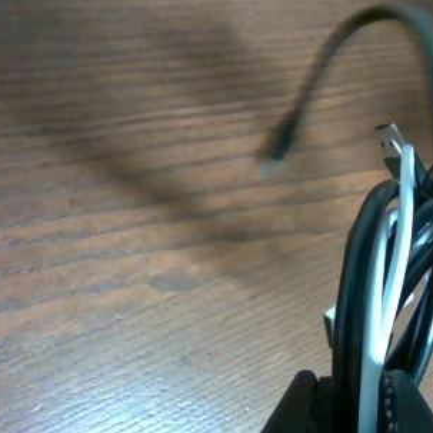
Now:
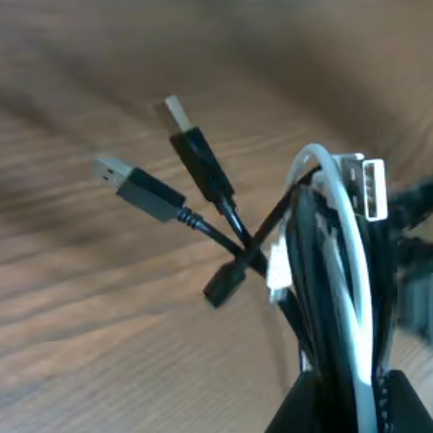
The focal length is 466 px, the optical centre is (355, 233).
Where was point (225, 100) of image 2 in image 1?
[396, 34]
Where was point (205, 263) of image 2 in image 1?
[361, 194]
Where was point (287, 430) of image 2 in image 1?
on the gripper
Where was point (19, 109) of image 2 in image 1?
[219, 22]
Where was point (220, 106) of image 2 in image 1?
[391, 39]
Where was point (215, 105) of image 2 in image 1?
[386, 37]
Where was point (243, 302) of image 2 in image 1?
hidden
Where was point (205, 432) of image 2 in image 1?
hidden
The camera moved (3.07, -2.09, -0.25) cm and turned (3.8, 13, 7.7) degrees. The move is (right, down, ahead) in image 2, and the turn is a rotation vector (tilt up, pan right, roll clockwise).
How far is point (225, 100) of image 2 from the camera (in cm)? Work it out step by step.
Same point in image 1: (396, 34)
Lens distortion: small
With the camera's turn undone = (396, 34) rotated by (-3.8, -13, -7.7) degrees = (266, 71)
Disparity in x = 266 - 225 = 41 px
Pixels from centre = 266 - 355 = -89 px
Depth = (focal length * move right - pixels from centre * move ahead) / disparity = (466 * 3.07 - (-89) * (-0.25)) / 41 = (1430.62 - 22.25) / 41 = 1408.37 / 41 = 34.4 cm
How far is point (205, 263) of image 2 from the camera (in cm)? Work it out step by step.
Same point in image 1: (361, 194)
Lens distortion: small
With the camera's turn undone = (361, 194) rotated by (-3.8, -13, -7.7) degrees = (251, 231)
Disparity in x = 251 - 205 = 46 px
Pixels from centre = 251 - 355 = -104 px
Depth = (focal length * move right - pixels from centre * move ahead) / disparity = (466 * 3.07 - (-104) * (-0.25)) / 46 = (1430.62 - 26) / 46 = 1404.62 / 46 = 30.5 cm
